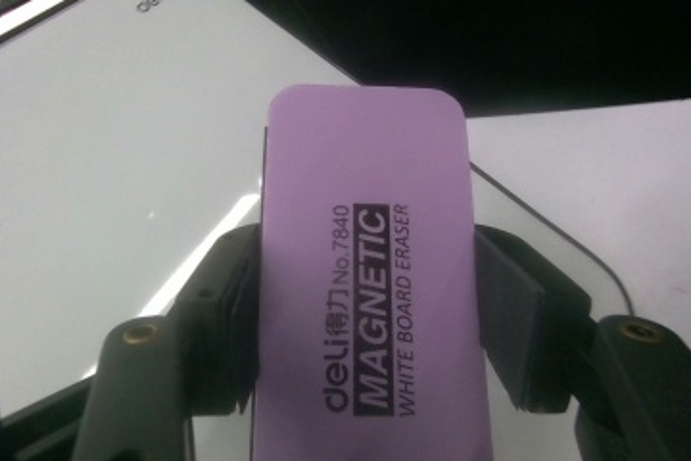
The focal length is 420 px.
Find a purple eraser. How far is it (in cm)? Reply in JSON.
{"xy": [371, 383], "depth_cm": 8.4}
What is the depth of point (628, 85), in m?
0.341
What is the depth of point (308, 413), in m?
0.084
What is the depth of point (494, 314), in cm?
8.2
